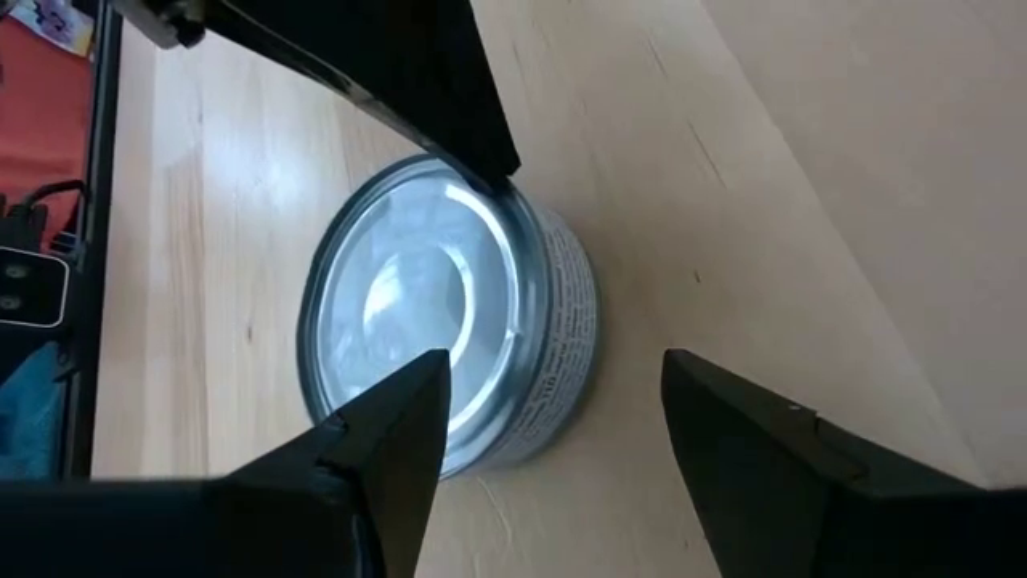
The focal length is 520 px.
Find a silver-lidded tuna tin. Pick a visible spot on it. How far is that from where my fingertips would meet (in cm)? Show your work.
Where the fingertips would meet: pixel (561, 377), depth ≈ 10.9 cm
Silver-lidded tuna tin: pixel (451, 270), depth ≈ 13.1 cm
Ahead = object depth − fingertip depth = 13.1 − 10.9 = 2.2 cm
Right of the fingertips ≈ -2.5 cm
Down from the fingertips ≈ -2.3 cm
Total distance = √(ahead² + right² + down²) = √(2.2² + (-2.5)² + (-2.3)²) = 4.0 cm
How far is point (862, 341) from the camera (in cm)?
11.3
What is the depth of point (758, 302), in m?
0.13
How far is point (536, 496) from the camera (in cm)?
14.2
